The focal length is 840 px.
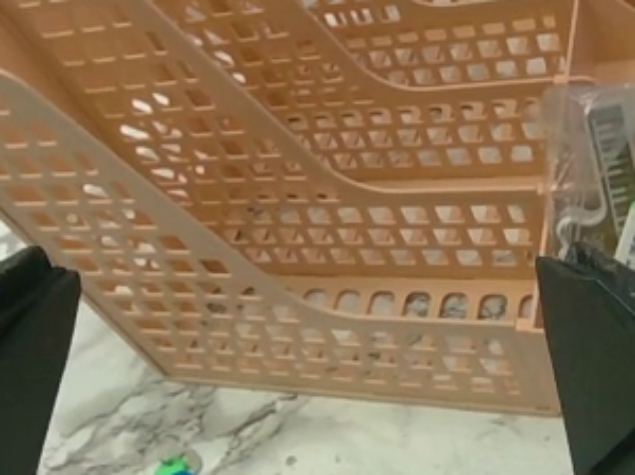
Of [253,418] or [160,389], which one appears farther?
[160,389]

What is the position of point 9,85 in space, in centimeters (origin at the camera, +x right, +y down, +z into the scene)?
(-12.5, -6.2, 33.7)

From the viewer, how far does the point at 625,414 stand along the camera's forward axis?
0.113m

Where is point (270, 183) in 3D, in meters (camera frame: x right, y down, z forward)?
(-0.027, -0.032, 0.483)

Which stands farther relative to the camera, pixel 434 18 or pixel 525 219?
pixel 434 18

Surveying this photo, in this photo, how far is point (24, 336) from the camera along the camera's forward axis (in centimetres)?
13.0

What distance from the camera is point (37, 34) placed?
0.428 m

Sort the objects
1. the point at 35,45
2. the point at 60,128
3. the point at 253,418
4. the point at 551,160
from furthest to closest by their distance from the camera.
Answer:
the point at 253,418 > the point at 35,45 > the point at 551,160 > the point at 60,128

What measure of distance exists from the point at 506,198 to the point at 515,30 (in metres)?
0.167

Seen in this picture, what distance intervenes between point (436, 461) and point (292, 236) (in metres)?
0.165

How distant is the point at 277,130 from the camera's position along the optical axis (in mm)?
440

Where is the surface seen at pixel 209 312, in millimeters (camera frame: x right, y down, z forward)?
(-58, 40, 459)

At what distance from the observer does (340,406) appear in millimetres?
496

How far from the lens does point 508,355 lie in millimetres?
402

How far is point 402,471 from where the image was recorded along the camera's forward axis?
457 millimetres

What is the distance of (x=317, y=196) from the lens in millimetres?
482

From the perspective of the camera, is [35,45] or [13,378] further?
[35,45]

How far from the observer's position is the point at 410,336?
1.393 feet

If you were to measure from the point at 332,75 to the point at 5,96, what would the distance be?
228 mm

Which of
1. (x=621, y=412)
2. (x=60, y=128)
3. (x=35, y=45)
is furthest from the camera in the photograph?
(x=35, y=45)

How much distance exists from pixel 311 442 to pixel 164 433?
0.101 m

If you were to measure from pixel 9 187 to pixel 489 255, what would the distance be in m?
0.261
